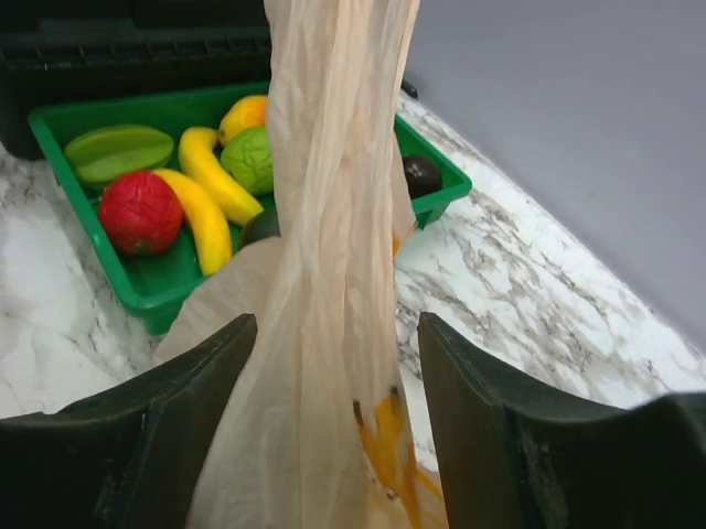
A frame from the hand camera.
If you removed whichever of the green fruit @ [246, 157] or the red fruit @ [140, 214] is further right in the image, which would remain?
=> The red fruit
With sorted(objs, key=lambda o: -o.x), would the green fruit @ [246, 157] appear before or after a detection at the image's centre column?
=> After
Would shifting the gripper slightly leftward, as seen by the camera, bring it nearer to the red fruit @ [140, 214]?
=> Yes
